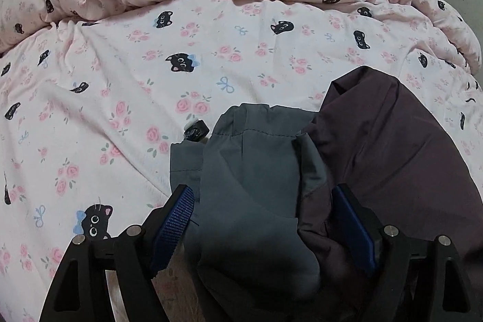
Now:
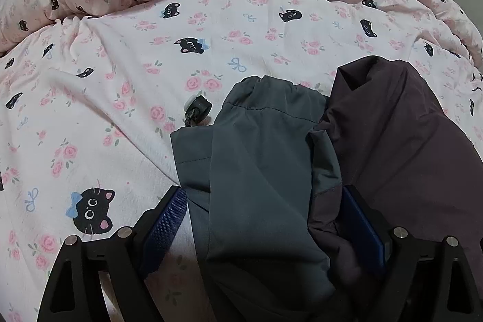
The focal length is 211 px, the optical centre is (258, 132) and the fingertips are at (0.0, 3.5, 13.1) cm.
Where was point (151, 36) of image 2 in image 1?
[144, 49]
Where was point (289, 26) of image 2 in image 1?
[280, 40]
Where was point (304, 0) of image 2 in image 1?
[297, 11]
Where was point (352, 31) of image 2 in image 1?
[344, 44]
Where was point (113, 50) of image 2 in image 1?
[107, 64]
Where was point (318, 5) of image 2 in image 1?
[311, 15]
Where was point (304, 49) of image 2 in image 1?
[292, 66]
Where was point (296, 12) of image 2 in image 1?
[288, 24]
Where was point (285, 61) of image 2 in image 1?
[271, 83]
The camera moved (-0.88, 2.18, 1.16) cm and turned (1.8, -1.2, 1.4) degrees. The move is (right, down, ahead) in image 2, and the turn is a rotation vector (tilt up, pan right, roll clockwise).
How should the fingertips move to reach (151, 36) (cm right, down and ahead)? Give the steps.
Same point in image 1: (144, 49)
Lens distortion: too large to triangulate
Depth ≈ 19.9 cm
Right of the camera ≈ -12.2 cm
Down from the camera ≈ -10.9 cm
From the fingertips = (right, down, depth) - fingertips = (-12.2, -10.9, 19.9) - (0.0, 3.5, 13.1) = (-12.2, -14.4, 6.8) cm
Is that point where the fingertips would close? no
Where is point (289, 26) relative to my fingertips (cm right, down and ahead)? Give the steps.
Same point in image 1: (280, 40)
Lens distortion: too large to triangulate
Depth ≈ 22.6 cm
Right of the camera ≈ 3.7 cm
Down from the camera ≈ -12.6 cm
From the fingertips = (right, down, depth) - fingertips = (3.7, -12.6, 22.6) - (0.0, 3.5, 13.1) = (3.7, -16.1, 9.5) cm
Is that point where the fingertips would close? no
